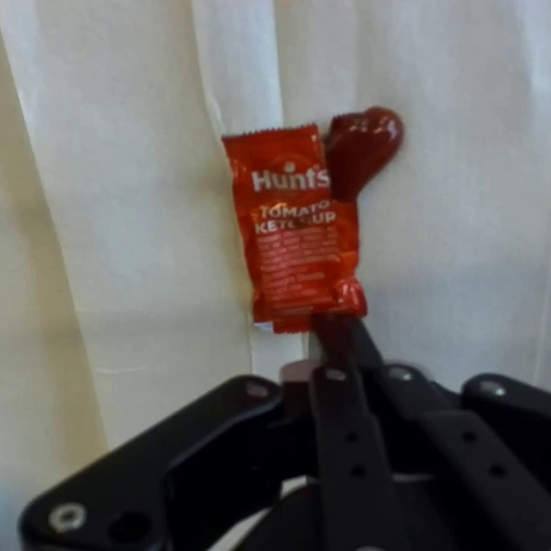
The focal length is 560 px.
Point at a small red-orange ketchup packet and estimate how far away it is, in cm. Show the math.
Location: (300, 226)
Endpoints: (242, 237), (356, 218)
Apparent size = sqrt((356 - 242)^2 + (237 - 218)^2) = 116 px
Real size ≈ 3.6 cm
Depth = focal length * real size / apparent size = 560 * 3.6 / 116 = 17.4 cm
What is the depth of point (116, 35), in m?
0.152
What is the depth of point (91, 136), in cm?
16.5
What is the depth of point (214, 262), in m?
0.184
